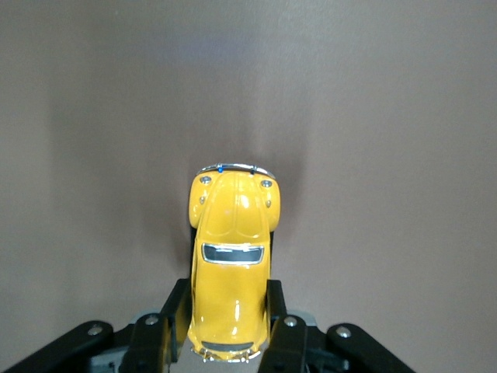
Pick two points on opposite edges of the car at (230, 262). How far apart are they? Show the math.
Physical size ≈ 3.9 cm
Edge pixels: (191, 262), (270, 262)
Size in the image = 270 - 191 = 79 px
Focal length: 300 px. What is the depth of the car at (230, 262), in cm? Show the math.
Depth = focal length × physical size / size in the image = 300 × 3.9 / 79 = 14.8 cm
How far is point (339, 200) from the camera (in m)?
0.173
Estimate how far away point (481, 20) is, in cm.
16.4
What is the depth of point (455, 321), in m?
0.190
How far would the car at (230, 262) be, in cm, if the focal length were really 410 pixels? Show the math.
Depth = focal length × physical size / size in the image = 410 × 3.9 / 79 = 20.2 cm
